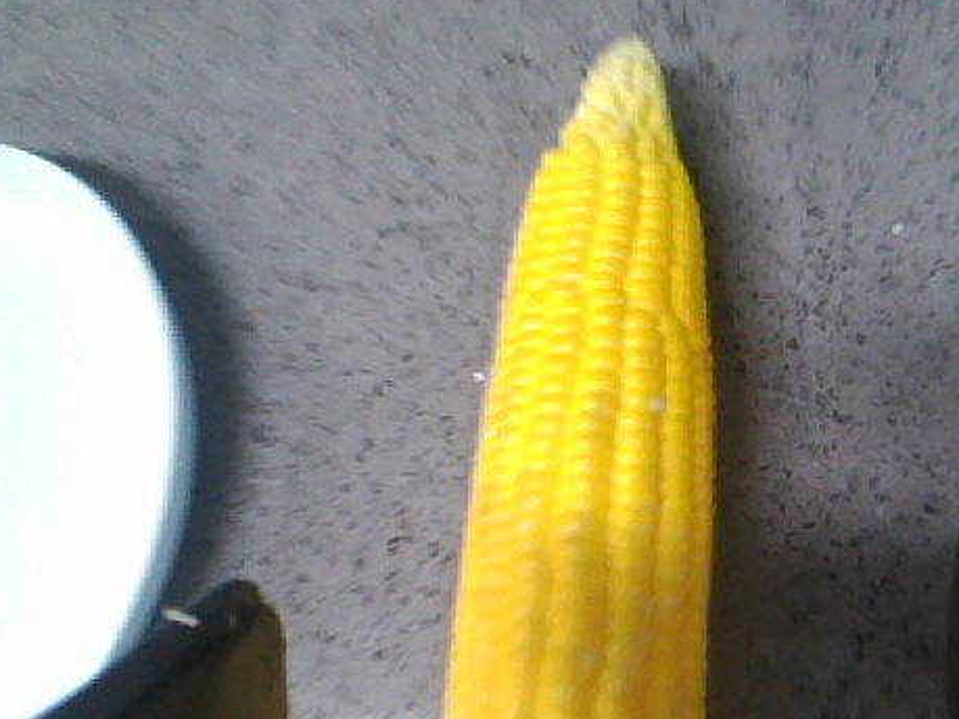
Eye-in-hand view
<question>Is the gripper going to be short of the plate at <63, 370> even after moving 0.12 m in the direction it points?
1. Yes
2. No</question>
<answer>1</answer>
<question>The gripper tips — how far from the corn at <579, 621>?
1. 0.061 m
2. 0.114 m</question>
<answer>1</answer>
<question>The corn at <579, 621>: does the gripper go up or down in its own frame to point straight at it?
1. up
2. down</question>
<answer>2</answer>
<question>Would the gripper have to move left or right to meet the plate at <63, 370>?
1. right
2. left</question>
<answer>2</answer>
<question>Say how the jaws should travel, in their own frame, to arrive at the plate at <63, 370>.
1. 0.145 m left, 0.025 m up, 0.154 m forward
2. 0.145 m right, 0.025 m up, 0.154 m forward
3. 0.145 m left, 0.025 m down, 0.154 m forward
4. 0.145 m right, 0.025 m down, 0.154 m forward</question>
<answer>3</answer>
